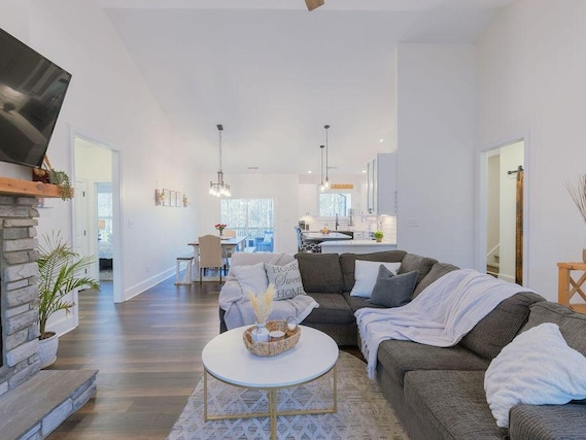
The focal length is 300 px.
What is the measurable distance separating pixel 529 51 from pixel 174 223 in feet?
21.6

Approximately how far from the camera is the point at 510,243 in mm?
5281

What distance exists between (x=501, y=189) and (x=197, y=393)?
5.87 m

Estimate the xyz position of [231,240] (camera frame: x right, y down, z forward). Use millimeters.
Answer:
(-1353, 450, 6501)

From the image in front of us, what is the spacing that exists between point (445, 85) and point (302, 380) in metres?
4.45

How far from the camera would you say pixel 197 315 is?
382cm

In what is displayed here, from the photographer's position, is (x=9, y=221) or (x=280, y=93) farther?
(x=280, y=93)

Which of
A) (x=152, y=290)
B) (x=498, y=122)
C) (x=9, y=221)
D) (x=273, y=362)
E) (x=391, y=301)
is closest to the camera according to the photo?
(x=273, y=362)

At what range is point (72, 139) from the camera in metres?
3.39

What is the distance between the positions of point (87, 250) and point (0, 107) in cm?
433

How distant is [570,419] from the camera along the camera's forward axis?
3.52ft

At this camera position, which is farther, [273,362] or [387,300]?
[387,300]

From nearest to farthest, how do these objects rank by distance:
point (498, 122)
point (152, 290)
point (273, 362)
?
1. point (273, 362)
2. point (498, 122)
3. point (152, 290)

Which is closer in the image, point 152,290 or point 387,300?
point 387,300

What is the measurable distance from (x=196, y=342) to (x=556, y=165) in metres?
4.19

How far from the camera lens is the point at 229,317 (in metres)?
2.76

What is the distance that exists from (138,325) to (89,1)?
399 centimetres

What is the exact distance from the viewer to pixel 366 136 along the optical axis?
22.5 feet

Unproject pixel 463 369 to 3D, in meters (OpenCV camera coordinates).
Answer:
(0.96, 0.85, 1.72)

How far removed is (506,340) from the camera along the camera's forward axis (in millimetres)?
1750

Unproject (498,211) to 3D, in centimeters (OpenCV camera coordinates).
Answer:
(395, -16, 586)

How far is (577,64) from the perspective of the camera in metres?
2.94

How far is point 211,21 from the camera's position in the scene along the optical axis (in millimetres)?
3931
